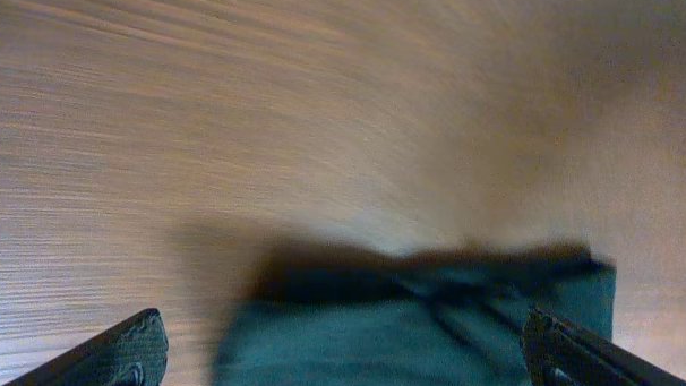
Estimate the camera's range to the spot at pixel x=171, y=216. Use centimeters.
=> 18.1 centimeters
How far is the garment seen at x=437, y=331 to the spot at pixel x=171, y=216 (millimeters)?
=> 164 millimeters
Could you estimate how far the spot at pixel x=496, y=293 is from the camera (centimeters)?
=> 24.1 centimeters
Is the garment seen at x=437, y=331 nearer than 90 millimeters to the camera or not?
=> No
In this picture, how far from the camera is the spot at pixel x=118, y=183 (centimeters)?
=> 17.1 centimeters
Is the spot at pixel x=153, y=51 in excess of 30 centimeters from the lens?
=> No
